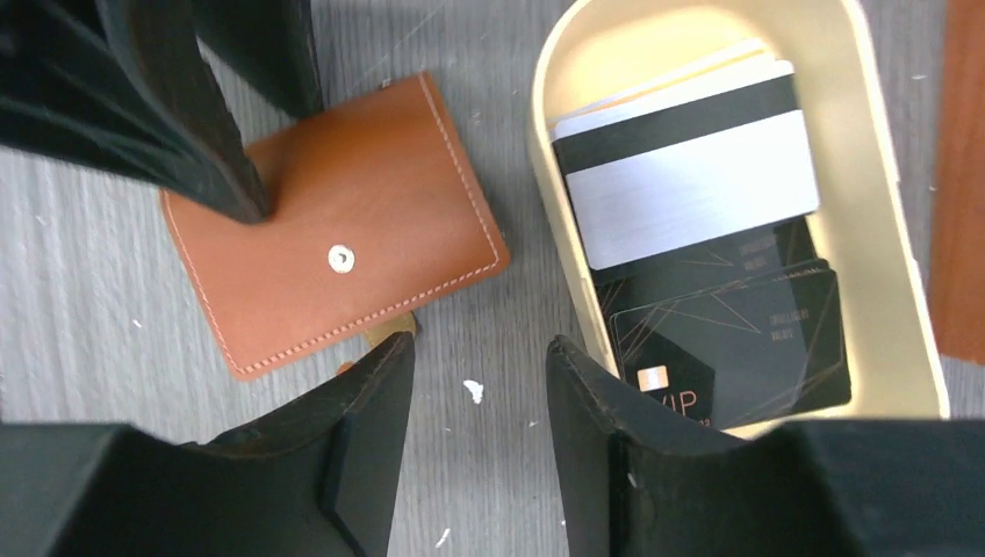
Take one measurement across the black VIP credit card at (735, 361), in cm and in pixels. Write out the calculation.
Real size: about 5.2 cm
Edge pixels: (720, 290), (748, 422)
Size in pixels = sqrt((748 - 720)^2 + (422 - 290)^2) = 135 px
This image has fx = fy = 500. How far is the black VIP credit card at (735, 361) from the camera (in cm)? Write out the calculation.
Distance from the camera = focal length * real size / size in pixels = 500 * 5.2 / 135 = 19.3 cm
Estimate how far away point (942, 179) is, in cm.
18.8
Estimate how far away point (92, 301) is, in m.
0.196
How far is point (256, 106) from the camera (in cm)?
18.8
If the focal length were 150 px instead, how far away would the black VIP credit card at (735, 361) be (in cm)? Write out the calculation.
Distance from the camera = focal length * real size / size in pixels = 150 * 5.2 / 135 = 5.8 cm
